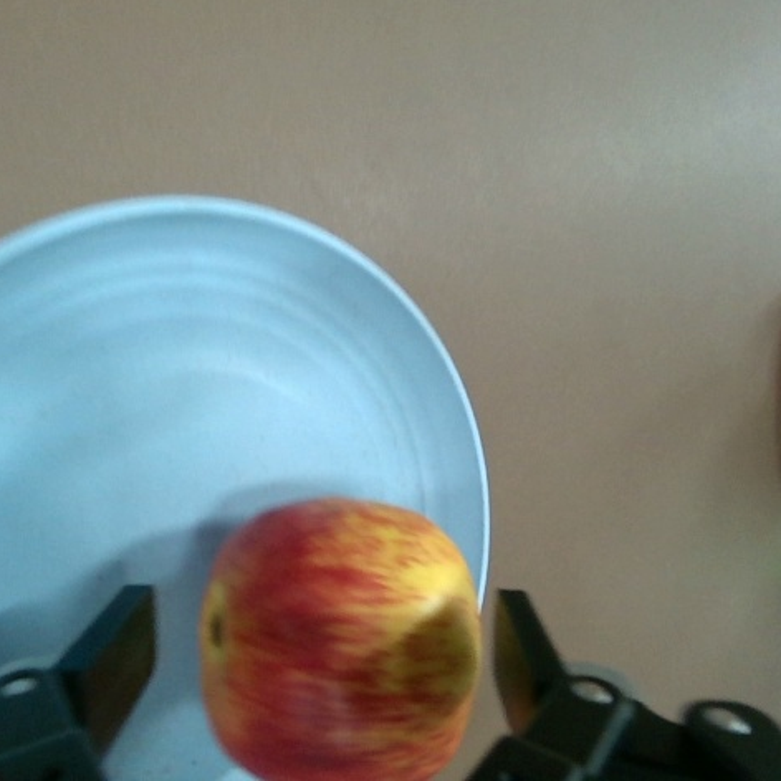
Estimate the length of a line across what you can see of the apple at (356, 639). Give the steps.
Real size ≈ 6.8 cm
Opposite edges: (201, 639), (482, 639)
Size in pixels = 482 − 201 = 281 px
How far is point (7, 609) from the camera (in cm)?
15.5
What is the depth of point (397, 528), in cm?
15.6
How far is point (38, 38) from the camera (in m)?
0.163
